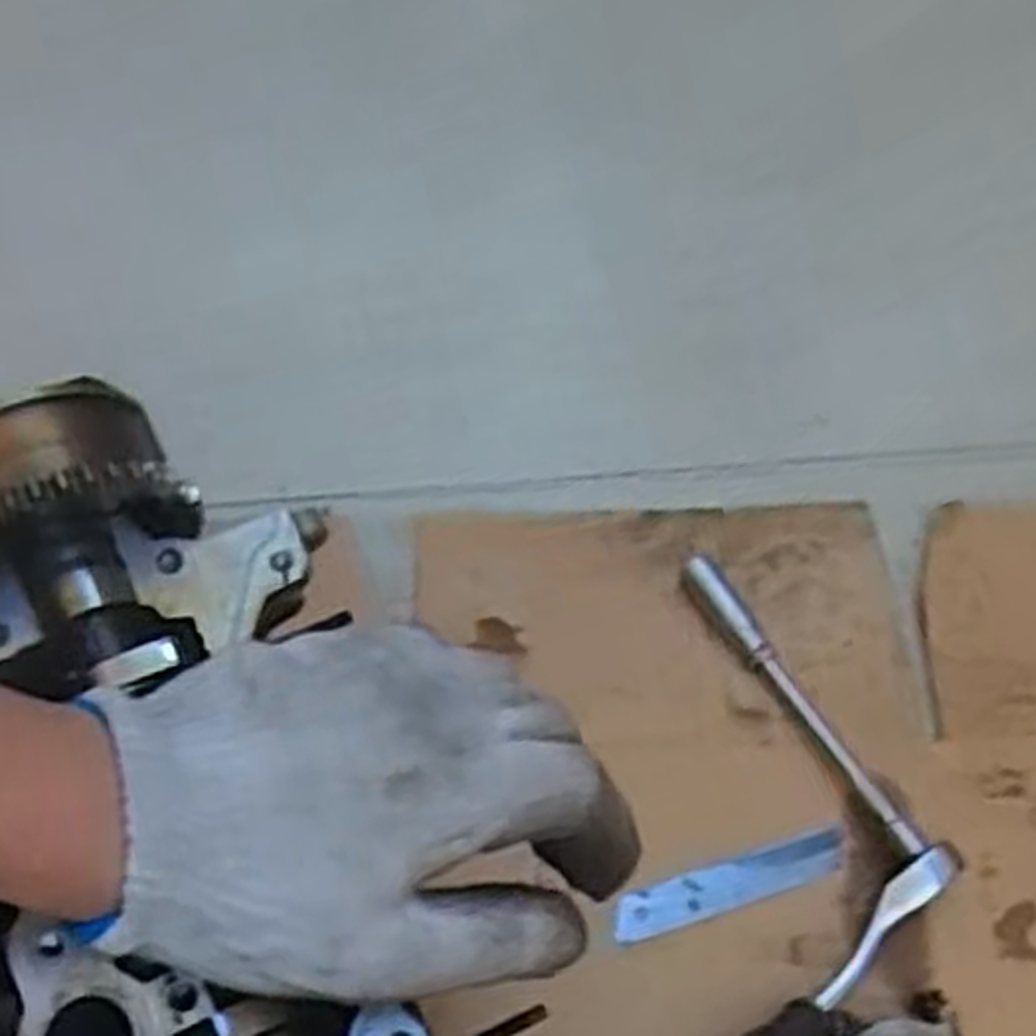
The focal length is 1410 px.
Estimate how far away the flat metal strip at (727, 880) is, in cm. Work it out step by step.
Edge pixels: (610, 925), (844, 848)
True size ≈ 9.3 cm
Apparent size = √((844 − 610)² + (925 − 848)²) = 246 px
Distance = focal length × true size / apparent size = 1410 × 9.3 / 246 = 53.3 cm
